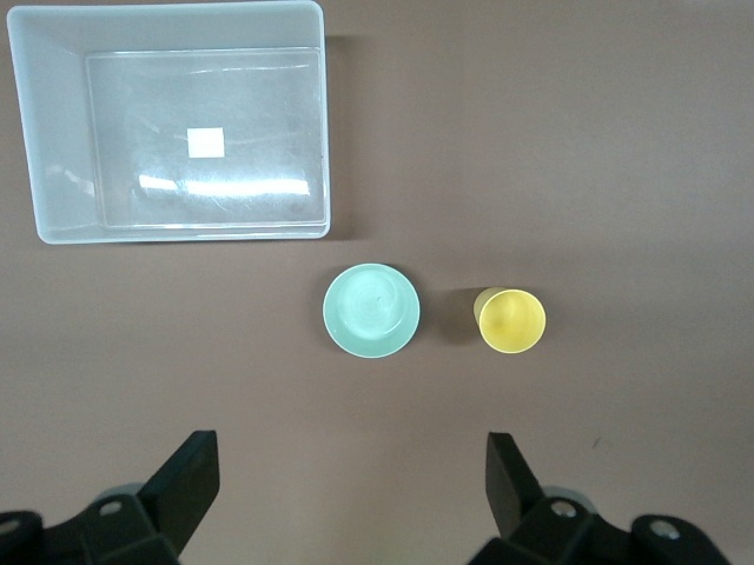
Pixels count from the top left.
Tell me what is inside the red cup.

The cup is yellow, not red, and it looks empty.

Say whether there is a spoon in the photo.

No, there's no spoon.

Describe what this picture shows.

An overhead view of a plain brownish-grey surface with a clear plastic bin, a round teal bowl and a yellow cup, with two black gripper parts at the bottom edge.

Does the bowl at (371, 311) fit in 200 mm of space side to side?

Yep

